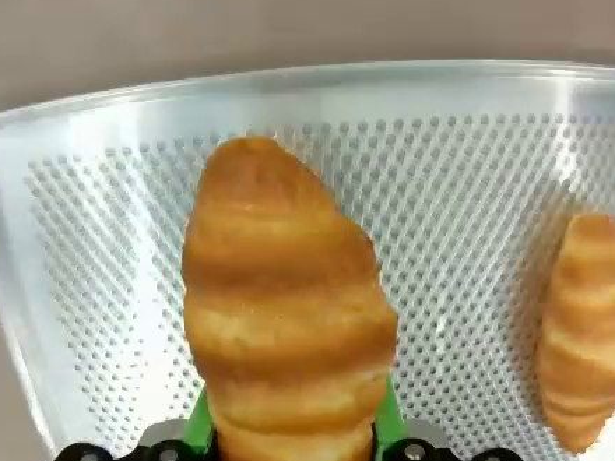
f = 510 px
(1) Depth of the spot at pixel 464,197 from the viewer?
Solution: 230 mm
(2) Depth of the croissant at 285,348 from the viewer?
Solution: 99 mm
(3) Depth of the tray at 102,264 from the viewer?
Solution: 229 mm
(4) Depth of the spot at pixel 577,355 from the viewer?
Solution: 215 mm
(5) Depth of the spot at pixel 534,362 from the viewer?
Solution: 260 mm
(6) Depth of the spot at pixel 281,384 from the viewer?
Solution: 99 mm
